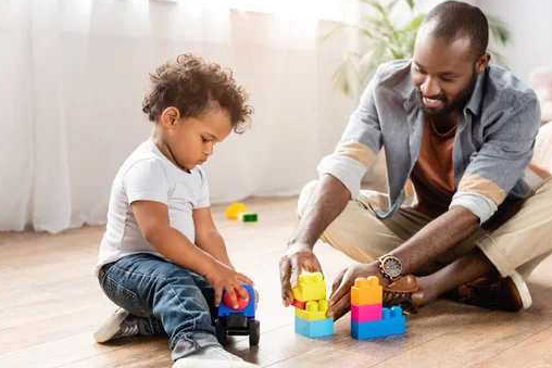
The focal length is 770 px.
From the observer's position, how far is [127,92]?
10.6 feet

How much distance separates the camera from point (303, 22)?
163 inches

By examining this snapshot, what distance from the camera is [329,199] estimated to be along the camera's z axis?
1.79 m

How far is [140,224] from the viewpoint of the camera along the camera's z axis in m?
1.46

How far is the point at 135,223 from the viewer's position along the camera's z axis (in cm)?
155

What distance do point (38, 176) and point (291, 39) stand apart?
5.67ft

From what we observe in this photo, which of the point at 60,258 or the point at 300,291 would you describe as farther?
the point at 60,258

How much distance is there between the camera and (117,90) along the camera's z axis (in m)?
3.20

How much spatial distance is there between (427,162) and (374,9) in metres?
2.88

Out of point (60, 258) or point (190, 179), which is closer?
point (190, 179)

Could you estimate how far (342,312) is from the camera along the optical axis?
62.1 inches

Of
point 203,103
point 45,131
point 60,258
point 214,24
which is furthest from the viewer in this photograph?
point 214,24

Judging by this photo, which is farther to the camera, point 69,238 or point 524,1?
point 524,1

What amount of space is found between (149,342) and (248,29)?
2.56m

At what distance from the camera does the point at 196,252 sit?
1.45m

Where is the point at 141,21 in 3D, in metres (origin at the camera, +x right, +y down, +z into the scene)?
(-0.57, -0.69, 3.25)

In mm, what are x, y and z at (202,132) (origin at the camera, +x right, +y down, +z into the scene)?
(-145, -101, 1514)

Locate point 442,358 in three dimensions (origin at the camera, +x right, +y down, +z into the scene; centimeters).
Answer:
(31, 32, 142)

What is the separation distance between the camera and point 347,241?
1.99m

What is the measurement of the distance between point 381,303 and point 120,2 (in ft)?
6.77

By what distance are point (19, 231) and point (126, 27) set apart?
96 centimetres

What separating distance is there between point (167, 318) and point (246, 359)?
0.55ft

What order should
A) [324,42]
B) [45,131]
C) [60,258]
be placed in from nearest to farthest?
[60,258]
[45,131]
[324,42]
